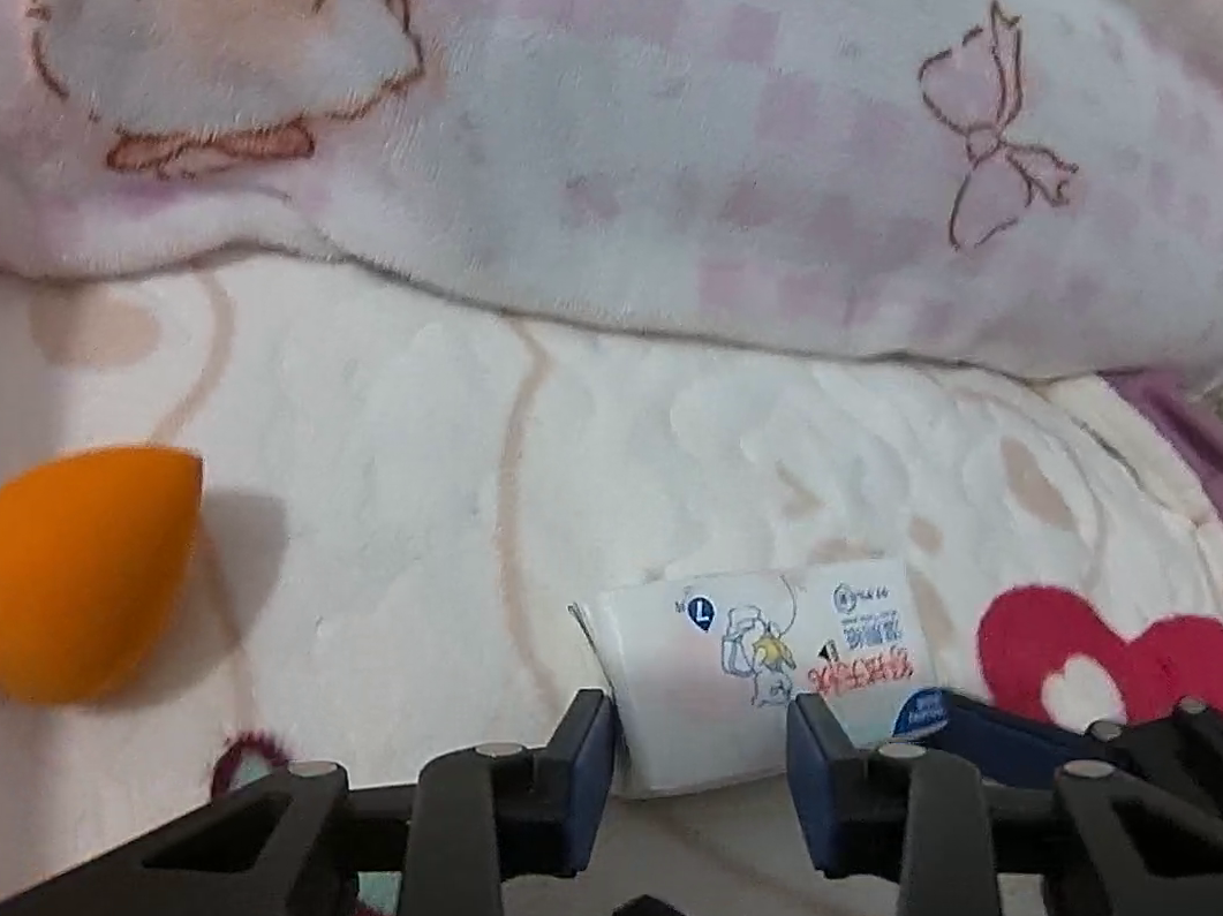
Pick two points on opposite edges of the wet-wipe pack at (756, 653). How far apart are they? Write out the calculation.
Real size ≈ 4.0 cm
Endpoints: (742, 574), (778, 773)
Size in pixels = √((778 - 742)² + (773 - 574)²) = 202 px
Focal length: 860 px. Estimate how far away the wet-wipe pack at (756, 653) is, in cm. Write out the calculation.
Distance from the camera = focal length × real size / size in pixels = 860 × 4.0 / 202 = 17.0 cm
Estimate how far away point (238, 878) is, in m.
0.067
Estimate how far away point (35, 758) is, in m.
0.116
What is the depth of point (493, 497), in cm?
18.9
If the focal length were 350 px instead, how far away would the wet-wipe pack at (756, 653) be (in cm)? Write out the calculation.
Distance from the camera = focal length × real size / size in pixels = 350 × 4.0 / 202 = 6.9 cm
